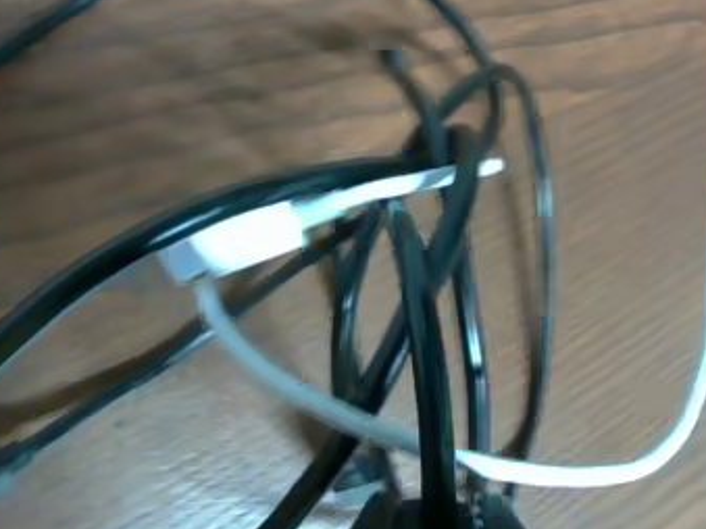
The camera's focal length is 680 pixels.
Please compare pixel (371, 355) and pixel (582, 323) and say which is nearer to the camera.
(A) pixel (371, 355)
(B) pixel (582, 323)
A
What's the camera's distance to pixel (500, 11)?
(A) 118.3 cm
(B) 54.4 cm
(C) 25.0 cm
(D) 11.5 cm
C
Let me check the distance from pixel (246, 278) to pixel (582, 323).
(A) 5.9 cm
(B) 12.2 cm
B
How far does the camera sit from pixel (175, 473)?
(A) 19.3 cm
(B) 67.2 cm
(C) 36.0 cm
A
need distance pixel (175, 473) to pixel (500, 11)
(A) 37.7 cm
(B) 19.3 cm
B
